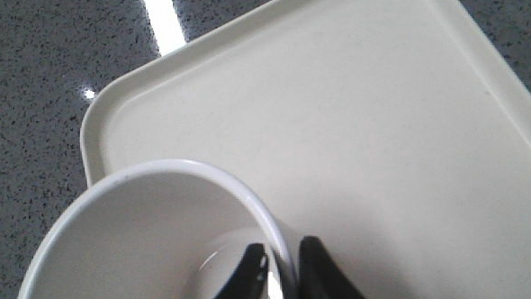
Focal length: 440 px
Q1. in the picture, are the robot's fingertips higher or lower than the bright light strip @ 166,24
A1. Lower.

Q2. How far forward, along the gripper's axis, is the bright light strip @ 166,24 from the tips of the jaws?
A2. 206 millimetres.

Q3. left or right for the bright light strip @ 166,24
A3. Left.

